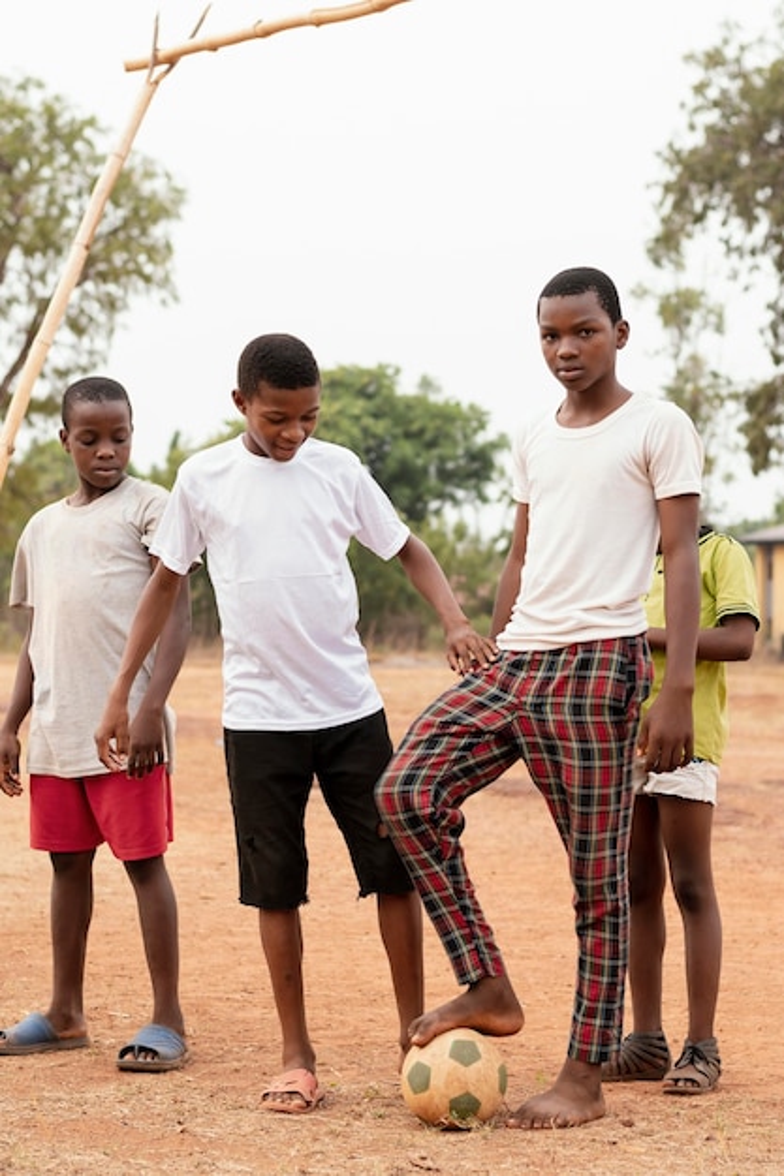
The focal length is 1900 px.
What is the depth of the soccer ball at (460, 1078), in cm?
443.8
